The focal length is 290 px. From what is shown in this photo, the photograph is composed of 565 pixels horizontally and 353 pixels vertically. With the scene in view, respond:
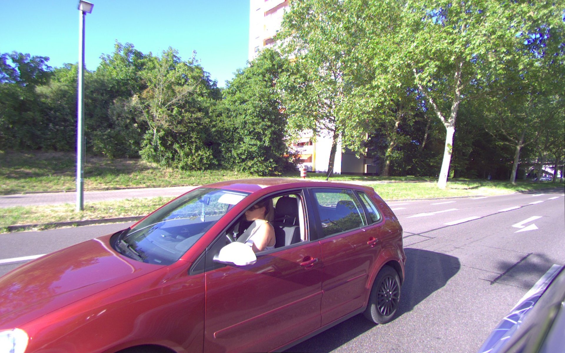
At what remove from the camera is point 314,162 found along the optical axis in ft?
158

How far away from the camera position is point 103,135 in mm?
18233

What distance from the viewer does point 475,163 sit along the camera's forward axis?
159 ft

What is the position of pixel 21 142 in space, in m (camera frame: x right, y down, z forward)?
(-15.13, -1.75, 17.17)

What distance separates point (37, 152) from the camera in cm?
1719

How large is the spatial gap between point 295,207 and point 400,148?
140ft

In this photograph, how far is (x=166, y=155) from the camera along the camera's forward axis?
19.3 m

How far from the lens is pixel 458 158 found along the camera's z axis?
1716 inches

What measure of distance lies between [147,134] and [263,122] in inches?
324

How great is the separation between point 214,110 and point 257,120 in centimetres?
353

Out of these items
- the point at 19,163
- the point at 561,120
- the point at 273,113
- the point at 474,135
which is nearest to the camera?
the point at 19,163

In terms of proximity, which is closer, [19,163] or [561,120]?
[19,163]

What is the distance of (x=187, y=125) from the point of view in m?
21.4

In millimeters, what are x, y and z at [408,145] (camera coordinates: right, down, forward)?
(18021, -3677, 40739)

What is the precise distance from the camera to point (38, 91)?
20.7 meters

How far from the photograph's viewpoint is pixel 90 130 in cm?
1880

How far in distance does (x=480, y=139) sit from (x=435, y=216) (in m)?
46.2

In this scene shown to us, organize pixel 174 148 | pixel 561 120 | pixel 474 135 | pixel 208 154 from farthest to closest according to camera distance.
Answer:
1. pixel 474 135
2. pixel 561 120
3. pixel 208 154
4. pixel 174 148

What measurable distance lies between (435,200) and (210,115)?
1630cm

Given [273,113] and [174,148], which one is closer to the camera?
[174,148]

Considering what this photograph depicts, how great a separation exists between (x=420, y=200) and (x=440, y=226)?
8357 mm

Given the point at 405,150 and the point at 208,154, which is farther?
the point at 405,150

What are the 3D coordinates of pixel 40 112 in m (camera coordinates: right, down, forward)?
(-14.41, -3.55, 17.67)
